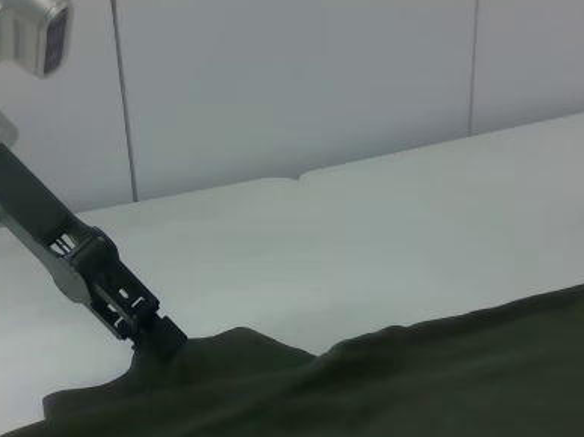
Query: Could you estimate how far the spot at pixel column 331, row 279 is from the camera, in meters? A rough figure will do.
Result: Close to 0.68 m.
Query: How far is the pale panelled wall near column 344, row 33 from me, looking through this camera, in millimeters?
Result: 922 mm.
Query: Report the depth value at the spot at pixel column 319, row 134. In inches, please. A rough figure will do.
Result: 37 in from the camera.
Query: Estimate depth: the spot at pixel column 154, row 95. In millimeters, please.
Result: Roughly 860 mm.
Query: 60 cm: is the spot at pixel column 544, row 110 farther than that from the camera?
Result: Yes.
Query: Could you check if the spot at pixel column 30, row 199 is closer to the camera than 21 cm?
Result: No.
